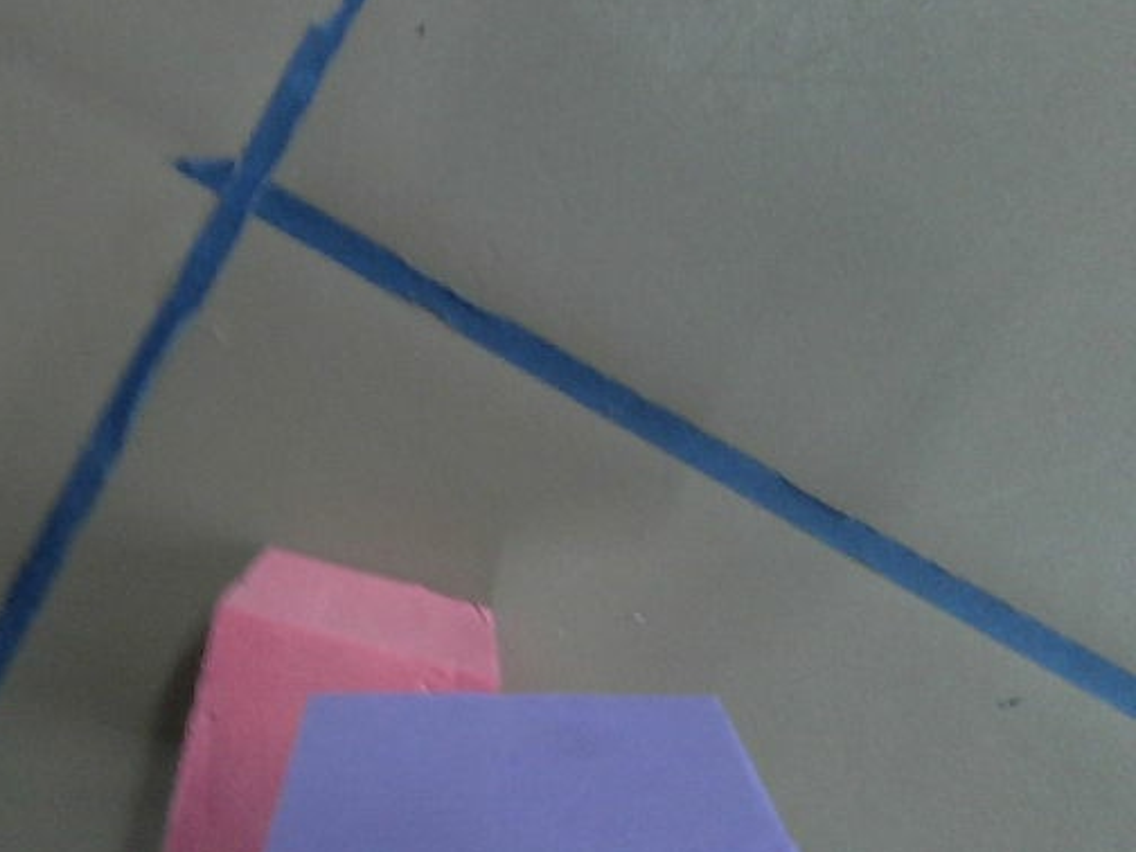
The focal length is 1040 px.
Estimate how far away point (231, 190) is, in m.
0.271
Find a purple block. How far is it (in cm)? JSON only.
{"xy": [451, 826], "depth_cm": 15.7}
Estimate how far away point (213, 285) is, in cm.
27.3
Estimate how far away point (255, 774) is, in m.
0.221
